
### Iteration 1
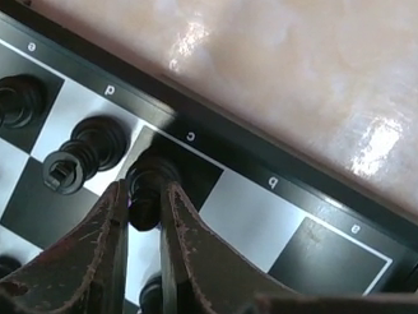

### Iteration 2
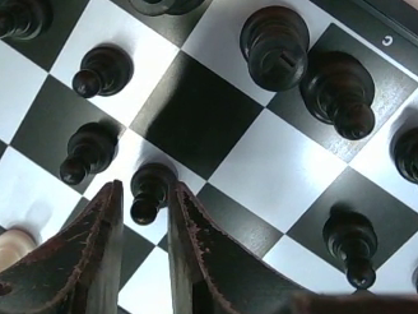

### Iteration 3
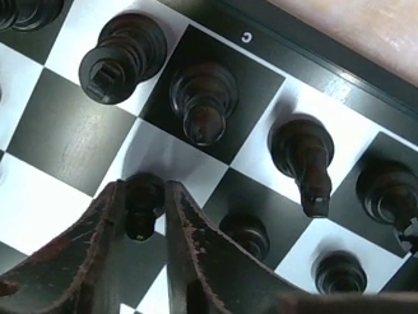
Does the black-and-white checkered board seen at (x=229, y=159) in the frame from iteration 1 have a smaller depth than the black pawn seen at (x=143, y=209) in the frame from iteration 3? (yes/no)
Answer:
No.
